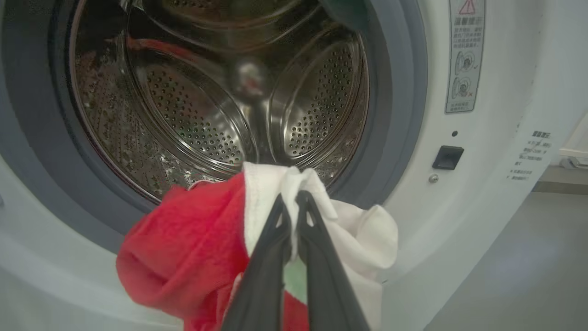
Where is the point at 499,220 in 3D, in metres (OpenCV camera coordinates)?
(0.189, 0.041, 0.198)

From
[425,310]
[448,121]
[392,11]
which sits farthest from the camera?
[425,310]

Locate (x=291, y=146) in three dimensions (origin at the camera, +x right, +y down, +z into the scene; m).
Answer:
(-0.008, -0.073, 0.557)

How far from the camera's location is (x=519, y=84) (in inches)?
6.06

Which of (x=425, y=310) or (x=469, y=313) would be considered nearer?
(x=425, y=310)

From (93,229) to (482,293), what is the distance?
0.970 metres

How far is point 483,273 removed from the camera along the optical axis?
2.423 ft

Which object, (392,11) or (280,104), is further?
(280,104)

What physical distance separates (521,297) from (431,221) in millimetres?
840

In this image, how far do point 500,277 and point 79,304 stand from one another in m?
1.102

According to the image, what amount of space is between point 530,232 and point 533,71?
4.312 ft

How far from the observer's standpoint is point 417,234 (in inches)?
9.12

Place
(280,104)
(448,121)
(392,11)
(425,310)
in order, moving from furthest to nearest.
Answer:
(280,104), (425,310), (448,121), (392,11)

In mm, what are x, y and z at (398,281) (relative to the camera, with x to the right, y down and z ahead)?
(121, 123, 256)

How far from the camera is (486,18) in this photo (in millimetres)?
140

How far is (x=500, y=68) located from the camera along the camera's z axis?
0.155 m

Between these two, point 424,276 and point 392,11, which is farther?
point 424,276

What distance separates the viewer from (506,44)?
0.146 meters

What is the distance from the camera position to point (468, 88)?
165 millimetres

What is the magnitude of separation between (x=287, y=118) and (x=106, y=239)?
0.410 metres

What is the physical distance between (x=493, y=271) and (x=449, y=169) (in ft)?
2.822

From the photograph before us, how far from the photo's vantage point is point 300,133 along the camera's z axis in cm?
54.3

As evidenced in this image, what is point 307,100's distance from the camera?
1.664 ft
